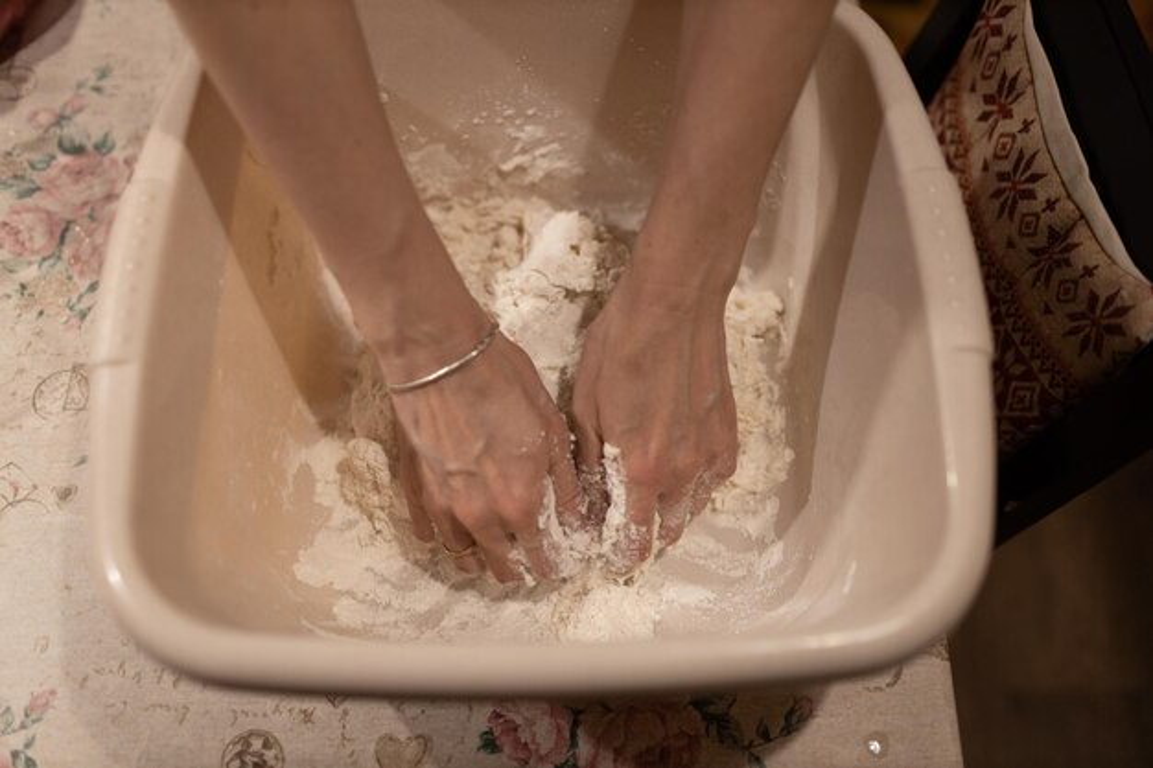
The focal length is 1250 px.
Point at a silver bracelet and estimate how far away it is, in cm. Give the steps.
Position in the image: (448, 367)
Edge pixels: (389, 393), (500, 330)
Apparent size = sqrt((500 - 389)^2 + (393 - 330)^2) = 128 px
Real size ≈ 6.2 cm
Distance from the camera = focal length * real size / apparent size = 1250 * 6.2 / 128 = 60.5 cm
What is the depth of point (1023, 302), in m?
0.70
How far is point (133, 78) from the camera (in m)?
0.86
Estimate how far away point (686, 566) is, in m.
0.70
